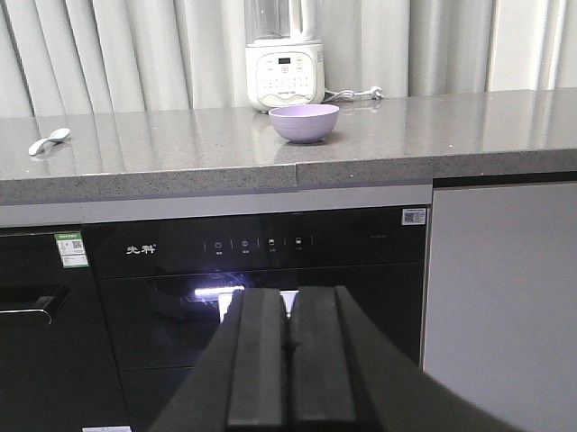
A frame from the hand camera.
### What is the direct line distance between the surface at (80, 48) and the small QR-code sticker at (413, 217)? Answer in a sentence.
The distance is about 1051 millimetres.

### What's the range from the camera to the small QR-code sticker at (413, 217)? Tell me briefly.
Somewhere near 768 millimetres.

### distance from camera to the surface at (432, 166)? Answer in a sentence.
The depth is 720 millimetres.

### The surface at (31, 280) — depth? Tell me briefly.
804 millimetres or so.

